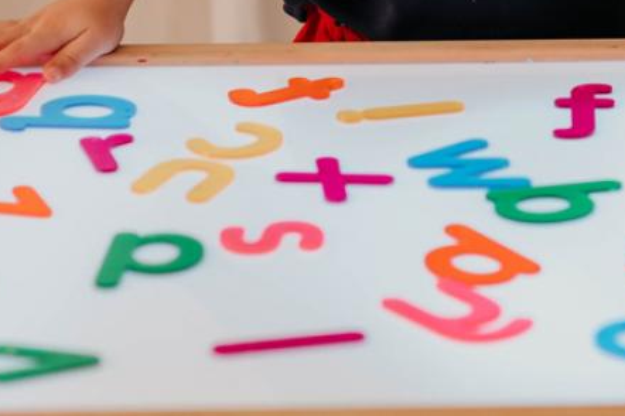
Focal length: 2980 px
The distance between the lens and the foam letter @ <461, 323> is 1.25 m.
